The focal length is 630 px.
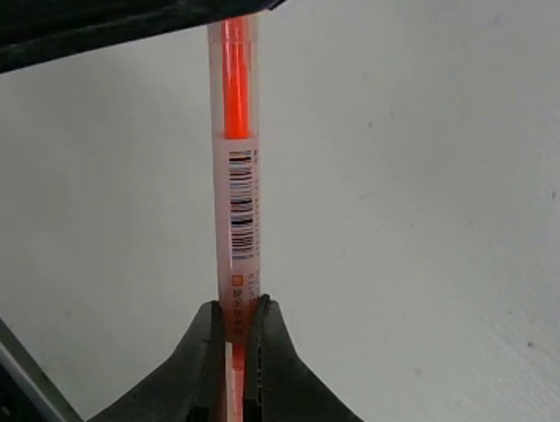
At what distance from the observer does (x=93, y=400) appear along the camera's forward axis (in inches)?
14.54

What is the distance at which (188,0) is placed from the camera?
0.088 m

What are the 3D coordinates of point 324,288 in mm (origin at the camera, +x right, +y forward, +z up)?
(24, 336, -42)

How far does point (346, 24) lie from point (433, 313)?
0.162 metres

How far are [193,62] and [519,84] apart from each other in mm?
181

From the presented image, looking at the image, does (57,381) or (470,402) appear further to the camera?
(57,381)

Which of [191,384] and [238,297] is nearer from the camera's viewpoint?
[191,384]

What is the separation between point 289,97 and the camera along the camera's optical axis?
0.352m

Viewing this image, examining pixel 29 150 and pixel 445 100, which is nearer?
pixel 445 100

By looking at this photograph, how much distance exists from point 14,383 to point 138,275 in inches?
4.29

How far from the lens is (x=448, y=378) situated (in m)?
0.314

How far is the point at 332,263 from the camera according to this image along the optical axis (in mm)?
336

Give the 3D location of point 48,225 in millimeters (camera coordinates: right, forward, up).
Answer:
(-147, 390, -9)

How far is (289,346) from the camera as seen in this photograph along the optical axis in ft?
0.361

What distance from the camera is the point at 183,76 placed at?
0.371 metres

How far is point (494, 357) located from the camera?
0.309 m

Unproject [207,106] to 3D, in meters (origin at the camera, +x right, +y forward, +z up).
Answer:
(-0.042, 0.365, 0.060)

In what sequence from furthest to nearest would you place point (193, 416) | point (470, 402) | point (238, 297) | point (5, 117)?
point (5, 117), point (470, 402), point (238, 297), point (193, 416)

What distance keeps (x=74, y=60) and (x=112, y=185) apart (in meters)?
0.086

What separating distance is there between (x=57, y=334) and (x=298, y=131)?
19.4cm

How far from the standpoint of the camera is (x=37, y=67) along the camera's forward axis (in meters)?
0.403

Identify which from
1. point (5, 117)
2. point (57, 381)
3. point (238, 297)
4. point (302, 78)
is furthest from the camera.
point (5, 117)

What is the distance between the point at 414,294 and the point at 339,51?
13.7 centimetres
